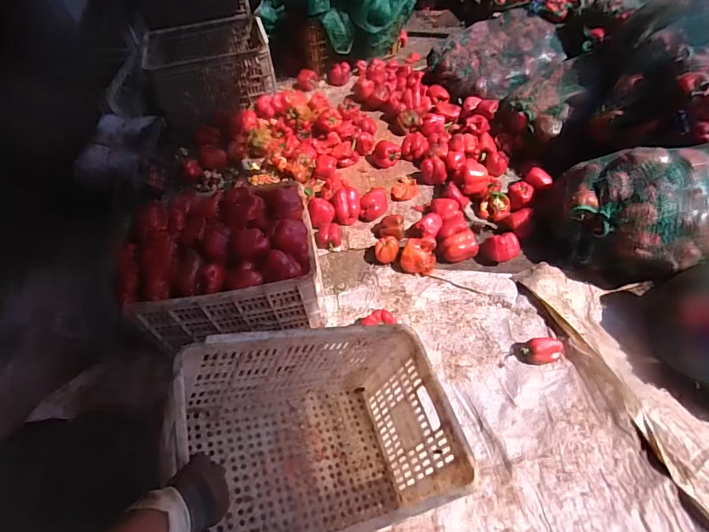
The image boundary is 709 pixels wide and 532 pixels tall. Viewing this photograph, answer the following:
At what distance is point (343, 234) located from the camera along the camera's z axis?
4.775 feet

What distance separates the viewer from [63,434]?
1120mm

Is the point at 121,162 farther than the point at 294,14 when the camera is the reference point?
No

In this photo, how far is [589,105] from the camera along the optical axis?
1413mm

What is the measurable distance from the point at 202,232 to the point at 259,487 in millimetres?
619

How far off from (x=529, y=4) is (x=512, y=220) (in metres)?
1.183

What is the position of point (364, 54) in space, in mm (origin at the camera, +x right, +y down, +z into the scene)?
(49, -1085, 2097)

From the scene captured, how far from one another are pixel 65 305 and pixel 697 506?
1820mm

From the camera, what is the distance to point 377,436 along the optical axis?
1032mm

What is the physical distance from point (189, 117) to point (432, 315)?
1438 mm

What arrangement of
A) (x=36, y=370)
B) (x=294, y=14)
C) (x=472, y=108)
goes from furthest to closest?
(x=294, y=14) → (x=472, y=108) → (x=36, y=370)

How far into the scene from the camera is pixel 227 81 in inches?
73.78

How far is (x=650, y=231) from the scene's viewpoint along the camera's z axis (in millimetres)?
1119

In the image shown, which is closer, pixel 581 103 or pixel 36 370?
pixel 36 370

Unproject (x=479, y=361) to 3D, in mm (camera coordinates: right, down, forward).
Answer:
(352, 270, 1152)

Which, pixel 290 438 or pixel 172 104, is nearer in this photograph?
pixel 290 438

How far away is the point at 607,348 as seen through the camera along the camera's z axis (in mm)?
1136

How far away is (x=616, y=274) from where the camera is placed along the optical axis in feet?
4.080

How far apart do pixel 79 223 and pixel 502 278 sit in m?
1.493

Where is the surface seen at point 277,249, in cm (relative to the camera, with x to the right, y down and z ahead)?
(-19.3, -4.1, 102.9)

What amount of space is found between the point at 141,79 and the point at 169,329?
1240 mm

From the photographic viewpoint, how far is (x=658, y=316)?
3.930ft

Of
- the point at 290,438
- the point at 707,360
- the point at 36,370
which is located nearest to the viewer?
the point at 290,438
